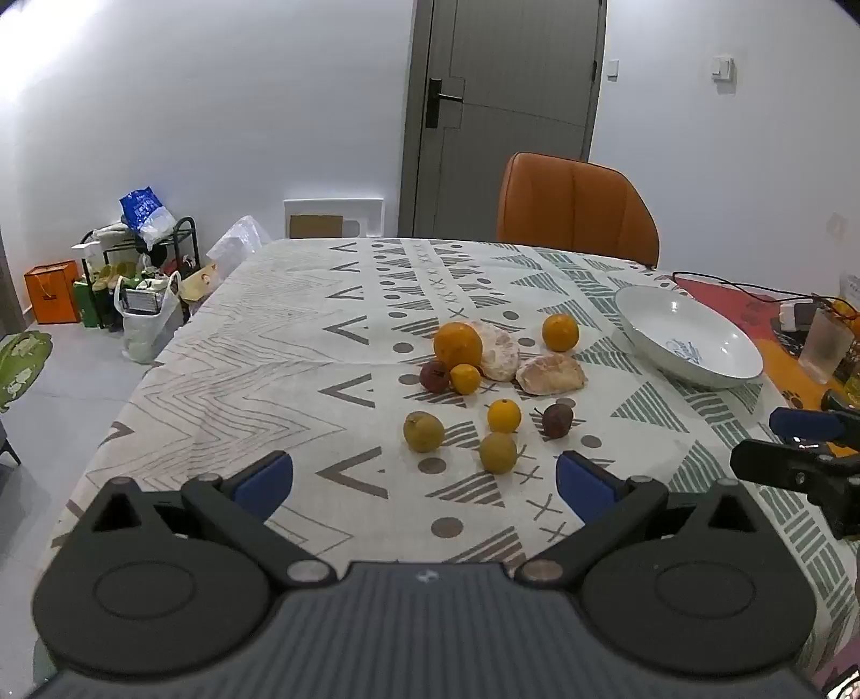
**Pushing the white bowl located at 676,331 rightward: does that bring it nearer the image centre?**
no

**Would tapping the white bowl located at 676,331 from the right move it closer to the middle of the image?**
yes

